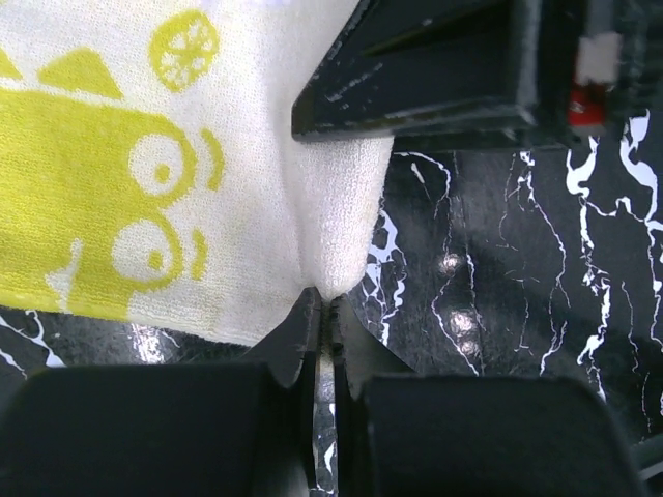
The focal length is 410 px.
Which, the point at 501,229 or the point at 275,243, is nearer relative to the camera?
the point at 275,243

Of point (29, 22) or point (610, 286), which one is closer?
point (29, 22)

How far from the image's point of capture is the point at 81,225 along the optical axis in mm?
149

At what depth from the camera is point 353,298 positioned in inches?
7.90

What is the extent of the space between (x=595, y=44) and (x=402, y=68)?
0.046m

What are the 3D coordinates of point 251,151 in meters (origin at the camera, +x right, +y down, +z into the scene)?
(-0.031, -0.038, 0.154)

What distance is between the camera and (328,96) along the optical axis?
129mm

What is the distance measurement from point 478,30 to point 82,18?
14.1 centimetres

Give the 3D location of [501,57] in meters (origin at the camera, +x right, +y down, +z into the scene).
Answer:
(0.039, -0.045, 0.093)

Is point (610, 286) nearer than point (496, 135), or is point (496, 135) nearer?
point (496, 135)

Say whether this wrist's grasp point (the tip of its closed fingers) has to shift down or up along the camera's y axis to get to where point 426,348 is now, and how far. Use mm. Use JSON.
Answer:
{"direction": "down", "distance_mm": 32}

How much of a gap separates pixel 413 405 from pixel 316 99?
113 millimetres

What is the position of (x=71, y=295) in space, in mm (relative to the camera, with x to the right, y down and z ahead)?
(-100, 17, 153)

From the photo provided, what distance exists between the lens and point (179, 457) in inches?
1.35

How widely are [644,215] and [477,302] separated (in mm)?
122

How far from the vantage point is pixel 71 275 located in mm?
150

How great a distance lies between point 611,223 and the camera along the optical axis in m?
0.235

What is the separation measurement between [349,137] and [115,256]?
0.319 feet

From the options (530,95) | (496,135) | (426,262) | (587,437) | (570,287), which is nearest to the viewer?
(587,437)

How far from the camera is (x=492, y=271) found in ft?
0.719

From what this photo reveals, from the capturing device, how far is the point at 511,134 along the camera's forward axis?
14.0cm

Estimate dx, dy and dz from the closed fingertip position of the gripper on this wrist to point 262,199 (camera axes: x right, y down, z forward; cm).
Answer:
(-2.5, -3.9, 0.4)

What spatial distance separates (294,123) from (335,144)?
0.058 feet

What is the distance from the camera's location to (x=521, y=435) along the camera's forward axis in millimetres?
31

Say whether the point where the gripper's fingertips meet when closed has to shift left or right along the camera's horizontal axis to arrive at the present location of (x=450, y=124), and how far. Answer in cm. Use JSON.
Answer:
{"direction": "right", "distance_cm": 3.3}

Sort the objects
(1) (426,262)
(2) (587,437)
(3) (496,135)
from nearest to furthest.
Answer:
(2) (587,437), (3) (496,135), (1) (426,262)

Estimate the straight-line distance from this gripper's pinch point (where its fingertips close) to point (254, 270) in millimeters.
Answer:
30
